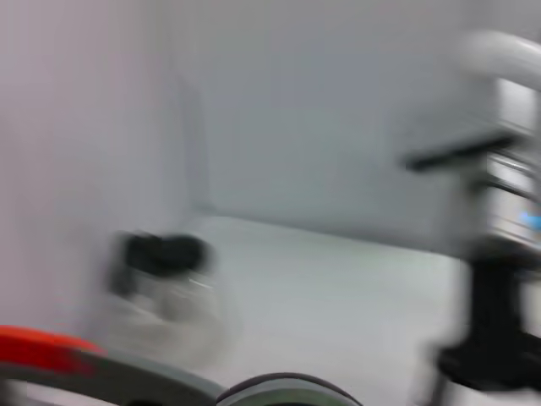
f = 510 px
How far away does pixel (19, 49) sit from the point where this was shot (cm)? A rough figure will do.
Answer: 48 cm
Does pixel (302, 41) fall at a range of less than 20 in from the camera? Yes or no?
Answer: no
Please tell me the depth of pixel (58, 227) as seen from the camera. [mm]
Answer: 557 mm
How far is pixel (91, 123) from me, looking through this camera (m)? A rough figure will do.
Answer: 0.60 m
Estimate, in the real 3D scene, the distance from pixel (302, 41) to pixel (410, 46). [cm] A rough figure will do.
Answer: 15 cm
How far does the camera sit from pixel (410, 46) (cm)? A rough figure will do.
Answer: 71 cm
